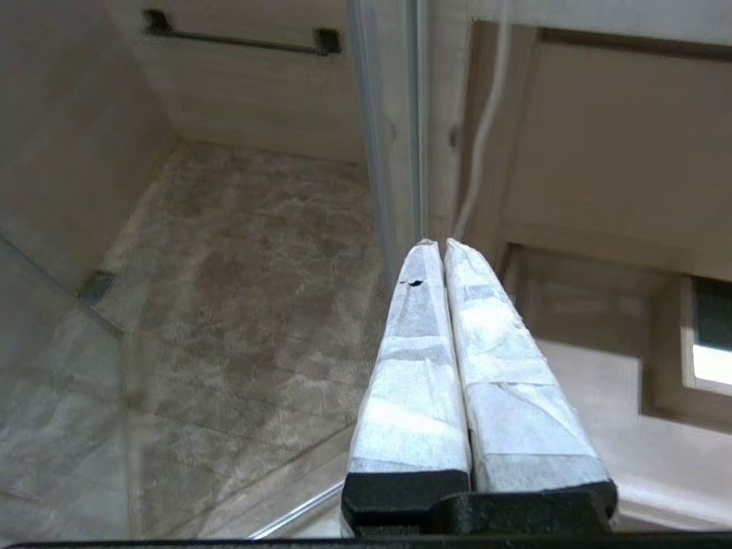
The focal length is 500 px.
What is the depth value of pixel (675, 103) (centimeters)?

44.2cm.

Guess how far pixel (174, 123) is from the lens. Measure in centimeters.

134.1cm.

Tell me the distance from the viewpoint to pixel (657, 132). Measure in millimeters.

473mm.

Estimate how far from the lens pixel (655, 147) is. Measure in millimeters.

489mm.

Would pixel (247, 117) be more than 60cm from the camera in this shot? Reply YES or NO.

YES.

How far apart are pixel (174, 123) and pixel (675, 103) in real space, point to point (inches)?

48.1in.

